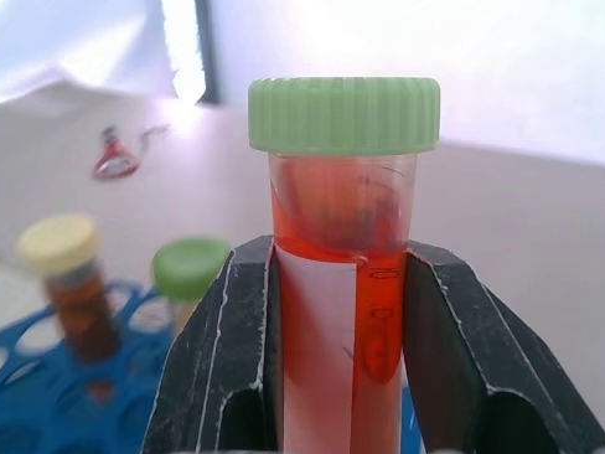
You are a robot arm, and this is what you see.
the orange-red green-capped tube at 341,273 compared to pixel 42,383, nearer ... The orange-red green-capped tube at 341,273.
